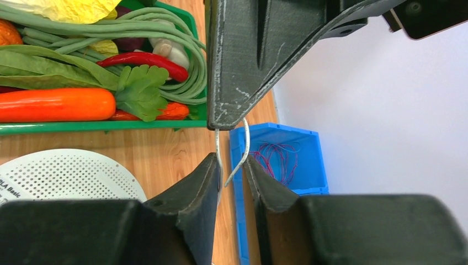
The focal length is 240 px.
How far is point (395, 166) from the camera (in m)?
0.513
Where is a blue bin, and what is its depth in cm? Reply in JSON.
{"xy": [285, 135], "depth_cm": 58.0}
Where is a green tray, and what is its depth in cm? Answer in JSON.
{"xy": [43, 127], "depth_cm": 28.0}
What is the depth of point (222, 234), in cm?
48.3
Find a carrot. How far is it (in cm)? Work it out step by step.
Position in the image: (78, 104)
Endpoints: (57, 89), (58, 121)
Span in pixels = √((58 − 57)² + (121 − 89)²) = 32 px
Actual span ≈ 3.9 cm
Depth = focal length × actual span / span in pixels = 240 × 3.9 / 32 = 29.2 cm
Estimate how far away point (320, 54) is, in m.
0.646
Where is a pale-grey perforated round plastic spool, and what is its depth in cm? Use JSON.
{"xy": [54, 174], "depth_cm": 27.1}
